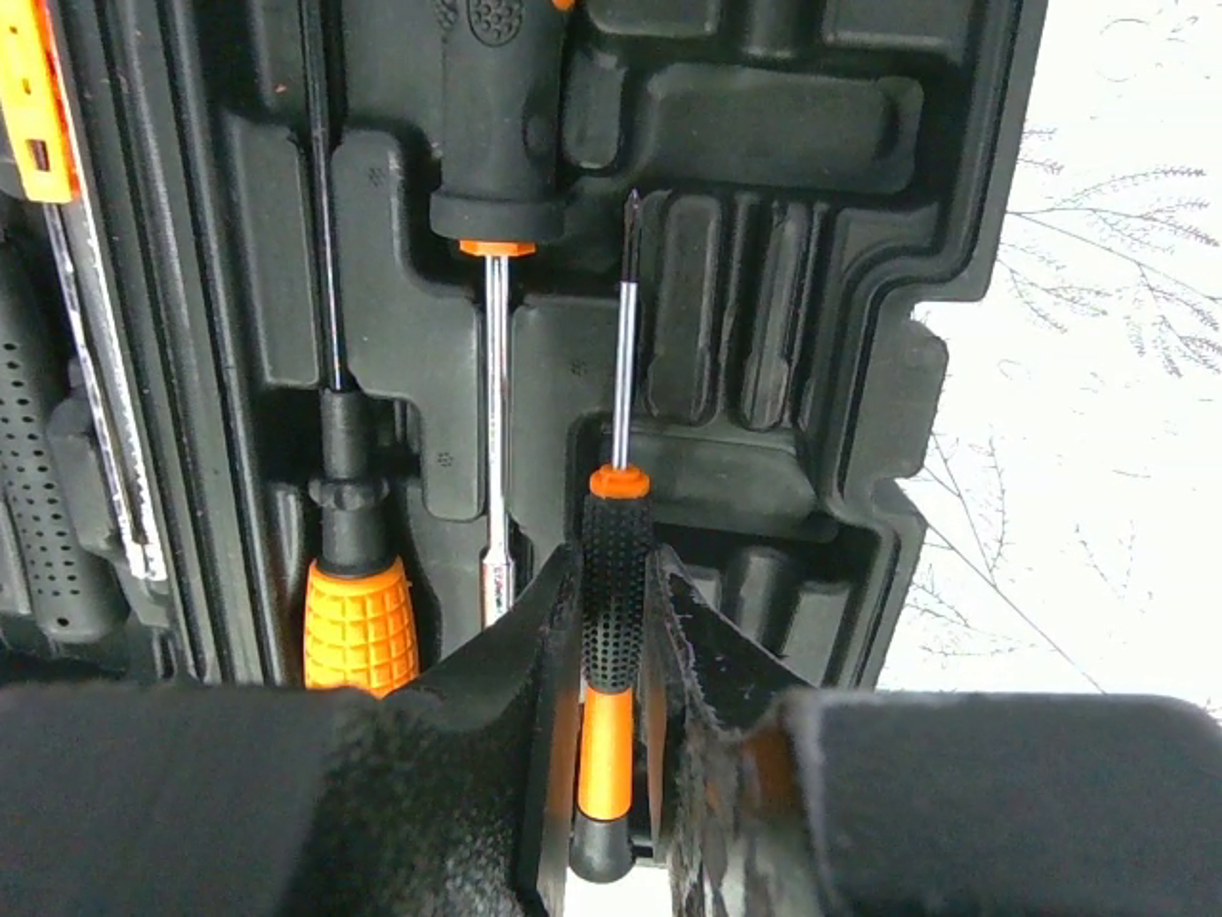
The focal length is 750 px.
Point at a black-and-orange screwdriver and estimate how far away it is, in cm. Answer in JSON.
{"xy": [617, 524], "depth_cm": 13.9}
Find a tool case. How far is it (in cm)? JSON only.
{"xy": [816, 151], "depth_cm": 14.2}
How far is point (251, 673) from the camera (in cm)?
18.5
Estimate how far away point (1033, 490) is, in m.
0.17
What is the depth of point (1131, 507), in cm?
16.8
